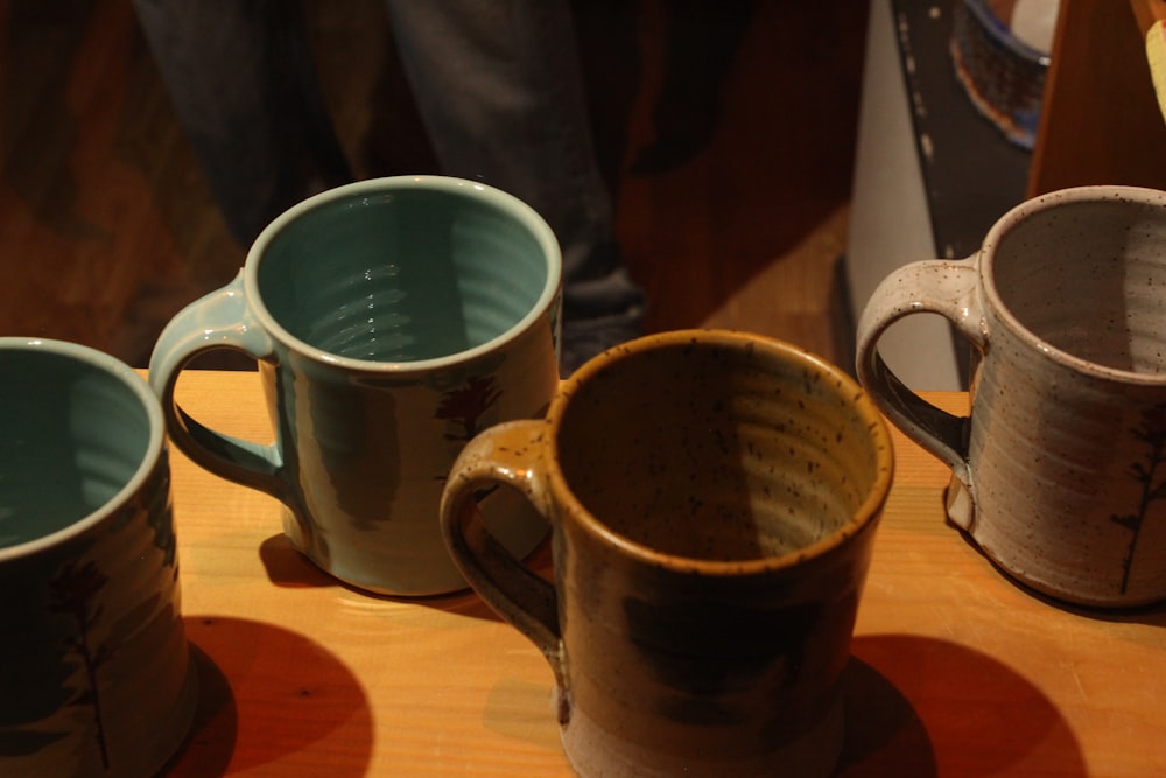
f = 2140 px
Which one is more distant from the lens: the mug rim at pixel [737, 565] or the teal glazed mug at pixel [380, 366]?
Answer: teal glazed mug
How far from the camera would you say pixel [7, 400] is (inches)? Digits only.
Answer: 23.6
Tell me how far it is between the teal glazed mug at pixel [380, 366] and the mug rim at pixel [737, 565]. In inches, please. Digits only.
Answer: 5.1
